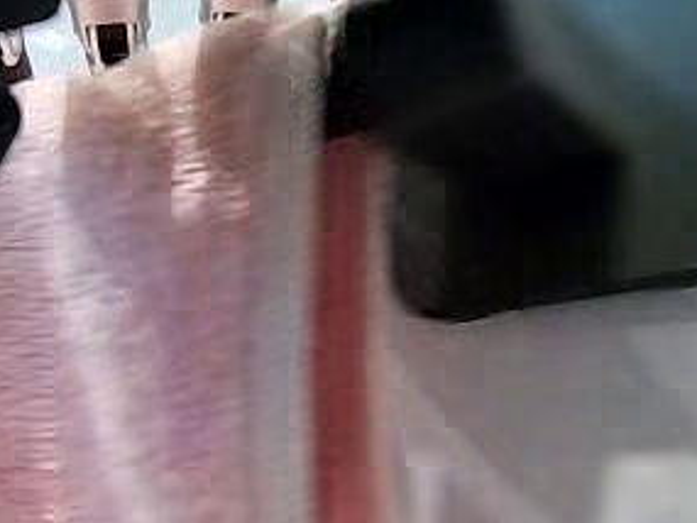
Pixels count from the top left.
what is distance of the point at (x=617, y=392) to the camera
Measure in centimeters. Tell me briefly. From where the picture was taken, the point at (x=617, y=392) is about 18.9 cm away.
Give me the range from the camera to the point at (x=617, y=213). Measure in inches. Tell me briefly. The point at (x=617, y=213) appears at a camera distance of 7.3 in.
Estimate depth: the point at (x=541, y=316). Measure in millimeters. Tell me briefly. The z-distance from the camera to the point at (x=541, y=316) is 212 mm.
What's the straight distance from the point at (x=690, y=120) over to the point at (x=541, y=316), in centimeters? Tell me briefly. Between the point at (x=690, y=120) and the point at (x=541, y=316), the distance is 5.5 cm.
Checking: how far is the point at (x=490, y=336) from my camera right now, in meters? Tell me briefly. In camera coordinates, the point at (x=490, y=336) has a depth of 0.215 m.
